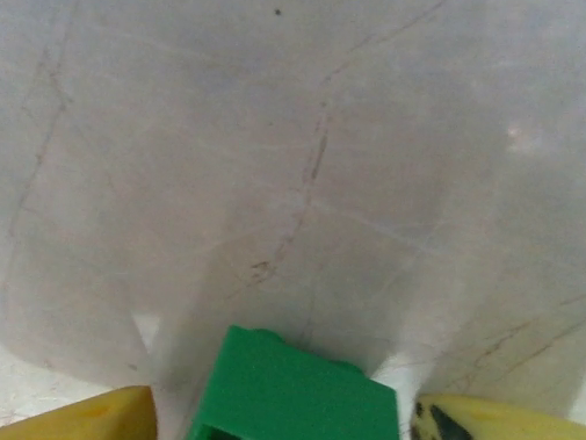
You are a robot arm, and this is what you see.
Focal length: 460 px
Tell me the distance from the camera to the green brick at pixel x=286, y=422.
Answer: Approximately 66 mm
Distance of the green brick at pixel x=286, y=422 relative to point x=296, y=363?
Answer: Approximately 11 mm
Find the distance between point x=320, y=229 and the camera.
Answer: Approximately 70 mm
